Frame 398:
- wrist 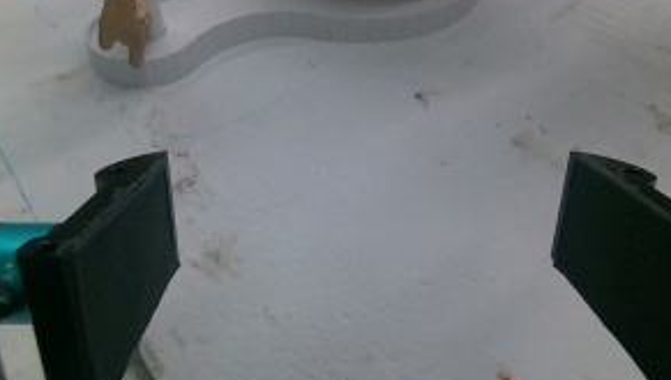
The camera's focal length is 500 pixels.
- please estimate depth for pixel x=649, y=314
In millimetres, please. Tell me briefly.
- By my estimate, pixel x=649, y=314 is 82 mm from the camera.
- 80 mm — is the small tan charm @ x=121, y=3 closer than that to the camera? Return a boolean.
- false
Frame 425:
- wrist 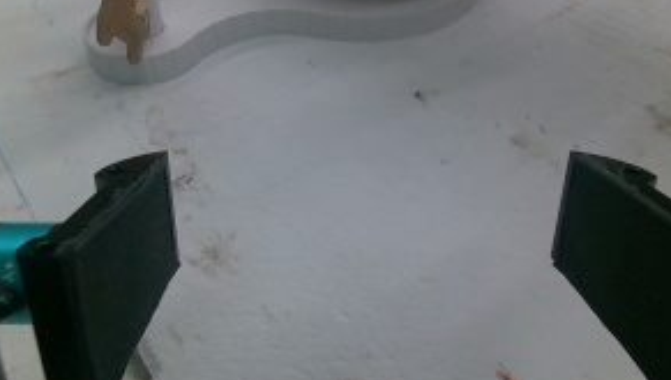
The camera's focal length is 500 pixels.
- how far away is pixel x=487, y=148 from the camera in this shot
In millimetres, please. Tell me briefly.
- Pixel x=487, y=148 has a depth from the camera of 224 mm.
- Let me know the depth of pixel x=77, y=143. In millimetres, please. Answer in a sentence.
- From the viewpoint of this photo, pixel x=77, y=143 is 210 mm away.
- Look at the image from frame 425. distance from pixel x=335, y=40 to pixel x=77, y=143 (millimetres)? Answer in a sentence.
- Taking depth into account, pixel x=335, y=40 and pixel x=77, y=143 are 141 mm apart.
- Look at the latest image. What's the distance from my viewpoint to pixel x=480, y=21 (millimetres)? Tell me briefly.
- Pixel x=480, y=21 is at a depth of 292 mm.
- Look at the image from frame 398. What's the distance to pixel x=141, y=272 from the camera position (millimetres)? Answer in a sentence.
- Seen from the camera, pixel x=141, y=272 lies at a depth of 90 mm.
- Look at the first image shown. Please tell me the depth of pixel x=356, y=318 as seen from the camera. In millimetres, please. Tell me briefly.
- Along the camera's viewing axis, pixel x=356, y=318 is 170 mm out.
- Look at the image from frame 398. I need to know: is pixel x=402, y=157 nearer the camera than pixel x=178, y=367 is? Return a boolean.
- false
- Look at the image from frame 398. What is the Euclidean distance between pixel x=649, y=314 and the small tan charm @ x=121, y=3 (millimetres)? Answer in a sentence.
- The vector from pixel x=649, y=314 to the small tan charm @ x=121, y=3 has a length of 206 mm.
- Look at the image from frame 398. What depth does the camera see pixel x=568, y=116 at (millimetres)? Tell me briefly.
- Pixel x=568, y=116 sits 241 mm from the camera.
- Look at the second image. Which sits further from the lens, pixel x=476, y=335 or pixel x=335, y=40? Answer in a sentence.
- Of pixel x=335, y=40 and pixel x=476, y=335, the more distant from the viewpoint is pixel x=335, y=40.
